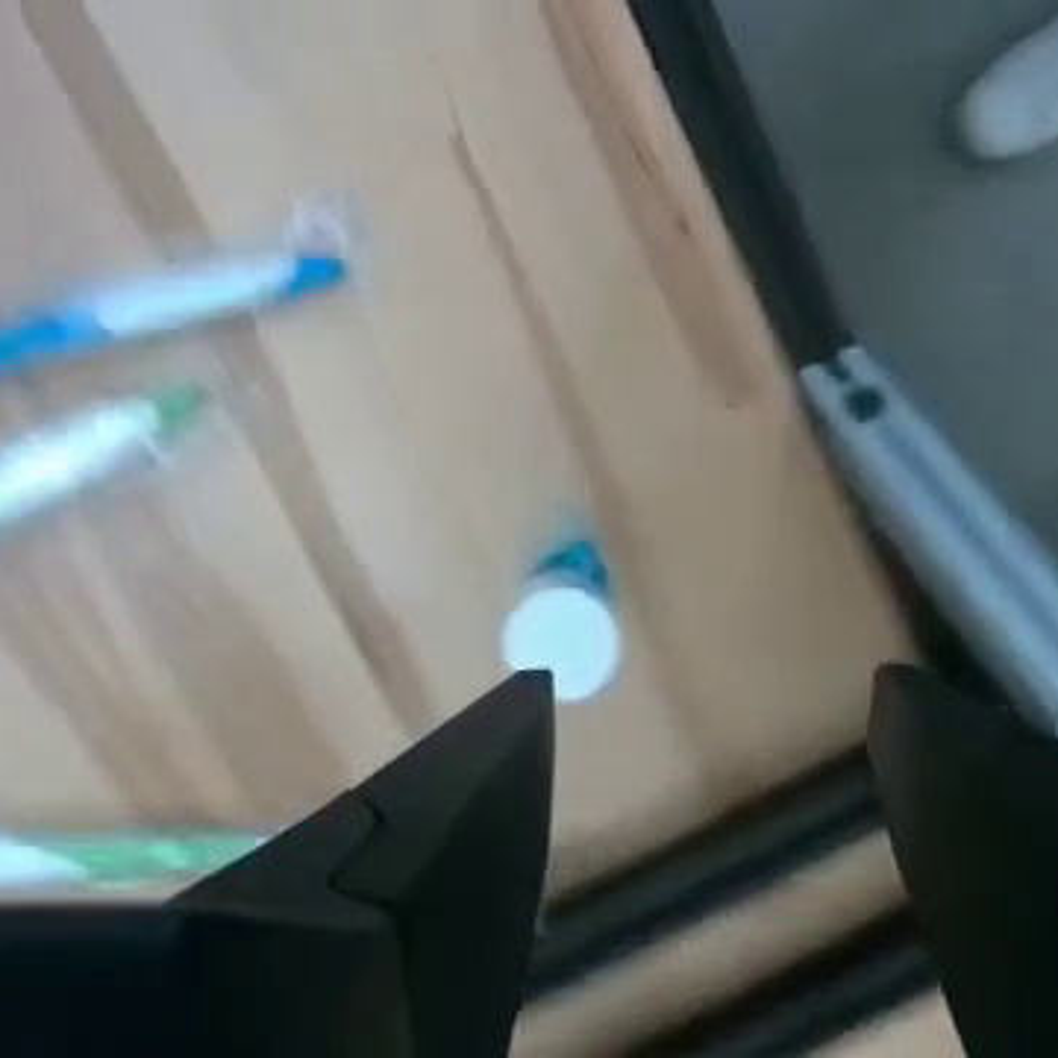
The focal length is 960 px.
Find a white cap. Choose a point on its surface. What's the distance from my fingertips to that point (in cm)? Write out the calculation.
Where the fingertips would meet: pixel (726, 705), depth ~ 11.0 cm
White cap: pixel (562, 627), depth ~ 18.5 cm
Forward = object depth - fingertip depth = 18.5 - 11.0 = 7.5 cm
Right of the fingertips ~ -2.5 cm
Down from the fingertips ~ -0.2 cm
Distance = sqrt(forward**2 + right**2 + down**2) = sqrt(7.5**2 + (-2.5)**2 + (-0.2)**2) = 7.9 cm
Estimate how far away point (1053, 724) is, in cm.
21.1
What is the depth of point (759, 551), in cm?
27.7
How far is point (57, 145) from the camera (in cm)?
23.9
